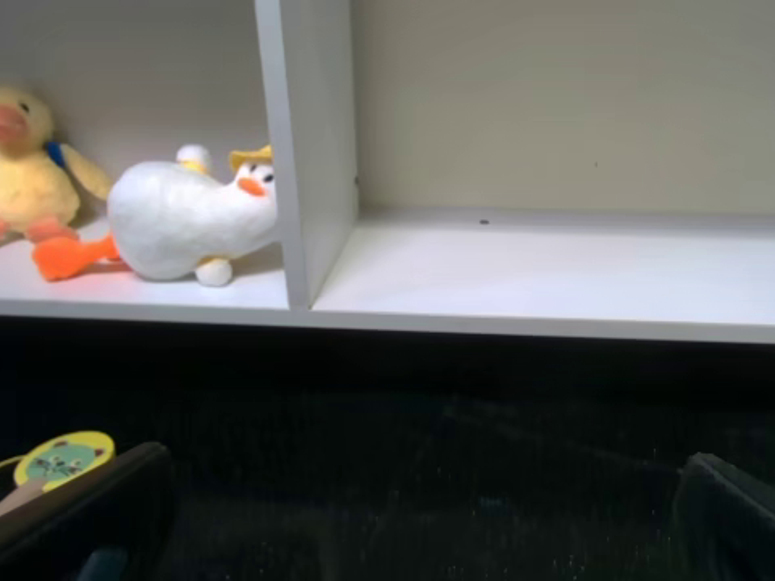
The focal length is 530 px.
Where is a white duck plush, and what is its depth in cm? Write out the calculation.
Position in the image: (191, 223)
Endpoints: (154, 278), (157, 162)
Apparent size = √((157 − 154)² + (278 − 162)²) = 116 px
Real size ≈ 7.7 cm
Distance from the camera = focal length × real size / apparent size = 530 × 7.7 / 116 = 35.2 cm
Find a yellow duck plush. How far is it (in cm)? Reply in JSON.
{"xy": [29, 202], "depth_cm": 38.9}
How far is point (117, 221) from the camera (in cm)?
33.8
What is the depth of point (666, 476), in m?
0.319
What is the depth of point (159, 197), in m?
0.336
